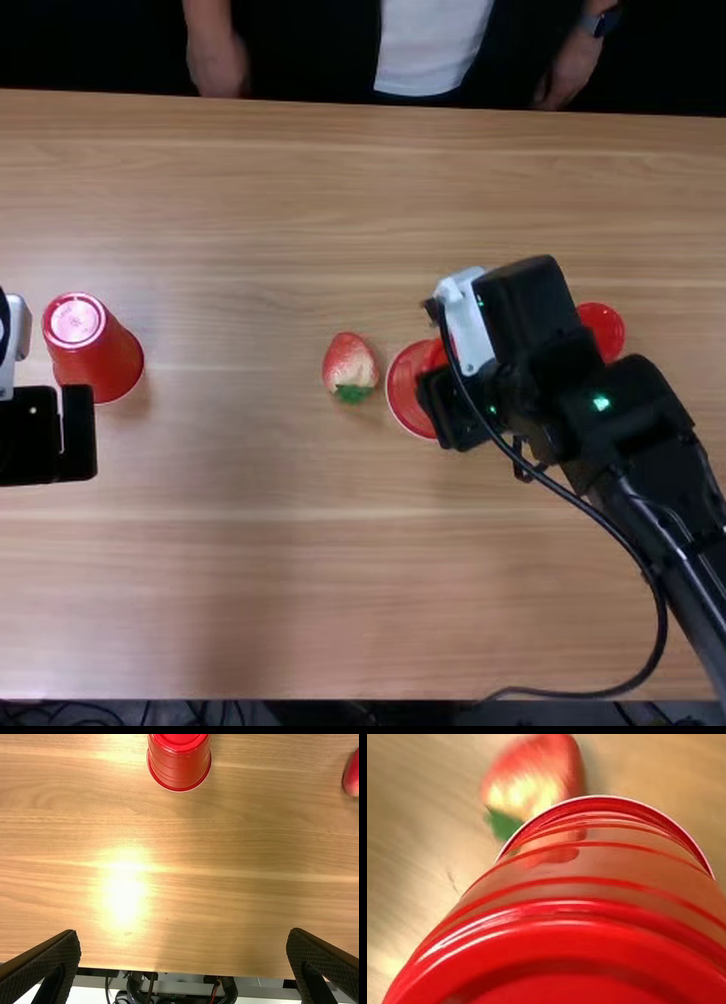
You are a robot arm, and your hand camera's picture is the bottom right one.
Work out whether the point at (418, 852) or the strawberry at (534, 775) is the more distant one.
point at (418, 852)

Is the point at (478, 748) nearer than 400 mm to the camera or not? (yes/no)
yes

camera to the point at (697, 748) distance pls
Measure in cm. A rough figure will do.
28

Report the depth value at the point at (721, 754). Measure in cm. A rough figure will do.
28

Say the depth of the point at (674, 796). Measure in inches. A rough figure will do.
11

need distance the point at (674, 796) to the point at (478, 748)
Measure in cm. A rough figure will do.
14

